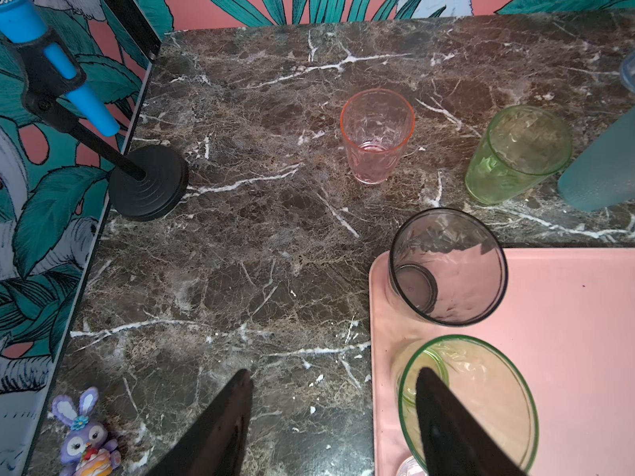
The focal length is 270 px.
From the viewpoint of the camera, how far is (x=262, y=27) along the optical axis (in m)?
0.491

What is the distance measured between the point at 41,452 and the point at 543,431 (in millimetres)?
550

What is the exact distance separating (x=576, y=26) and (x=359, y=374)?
61.2 centimetres

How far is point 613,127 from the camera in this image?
253mm

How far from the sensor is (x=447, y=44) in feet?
1.410

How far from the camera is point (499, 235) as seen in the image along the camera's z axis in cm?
33.1

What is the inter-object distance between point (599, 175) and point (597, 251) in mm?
87

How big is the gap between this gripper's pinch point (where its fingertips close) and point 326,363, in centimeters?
23.7

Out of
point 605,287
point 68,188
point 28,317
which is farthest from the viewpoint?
point 68,188

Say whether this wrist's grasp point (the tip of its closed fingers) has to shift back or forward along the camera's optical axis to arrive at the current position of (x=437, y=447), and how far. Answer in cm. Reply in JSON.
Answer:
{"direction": "back", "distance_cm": 1.7}

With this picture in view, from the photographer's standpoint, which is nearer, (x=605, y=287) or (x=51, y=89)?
(x=51, y=89)

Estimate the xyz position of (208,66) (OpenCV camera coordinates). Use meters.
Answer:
(-0.193, -0.285, 0.478)

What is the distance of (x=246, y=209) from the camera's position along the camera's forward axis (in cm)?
38.6

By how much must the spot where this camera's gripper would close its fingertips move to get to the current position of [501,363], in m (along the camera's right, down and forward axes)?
(0.116, 0.028, 0.075)

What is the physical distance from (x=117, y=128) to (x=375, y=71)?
37.7cm

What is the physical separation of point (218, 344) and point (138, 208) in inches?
8.41

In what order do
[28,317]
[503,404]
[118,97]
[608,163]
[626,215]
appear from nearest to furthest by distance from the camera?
[503,404], [608,163], [626,215], [28,317], [118,97]

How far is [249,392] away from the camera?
0.318 feet

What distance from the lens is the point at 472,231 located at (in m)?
0.203

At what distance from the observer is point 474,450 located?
0.060 meters

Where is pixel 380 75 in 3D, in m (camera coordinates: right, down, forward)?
(0.105, -0.251, 0.428)

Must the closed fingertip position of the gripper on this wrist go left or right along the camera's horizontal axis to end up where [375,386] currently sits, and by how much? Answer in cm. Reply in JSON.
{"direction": "right", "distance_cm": 5.9}

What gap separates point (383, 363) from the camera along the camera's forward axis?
304mm

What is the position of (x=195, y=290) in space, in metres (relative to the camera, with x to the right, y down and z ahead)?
(-0.158, 0.063, 0.361)

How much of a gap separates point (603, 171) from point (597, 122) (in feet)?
0.530

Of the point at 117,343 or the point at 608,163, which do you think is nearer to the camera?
the point at 608,163

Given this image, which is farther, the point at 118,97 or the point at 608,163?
the point at 118,97
